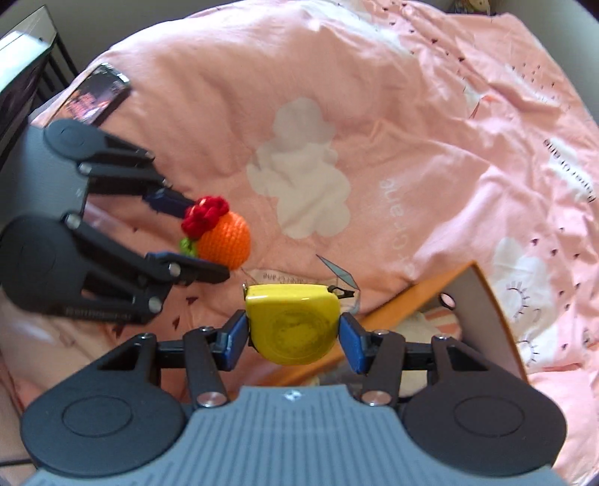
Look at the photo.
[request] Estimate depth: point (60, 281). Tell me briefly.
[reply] Relative to the camera, point (60, 281) sits at a depth of 0.090 meters.
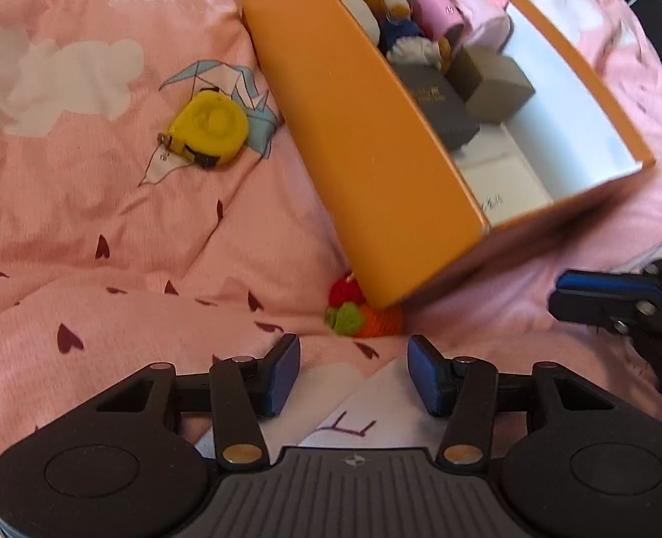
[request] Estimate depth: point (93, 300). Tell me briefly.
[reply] Relative to the camera, point (93, 300) sits at a depth of 0.128 meters.
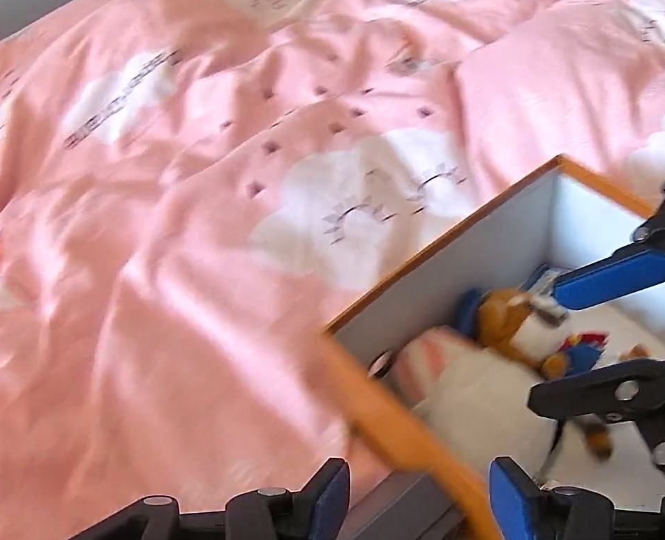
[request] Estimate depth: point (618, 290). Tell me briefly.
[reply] Relative to the camera, point (618, 290) sits at a depth of 0.184 meters.
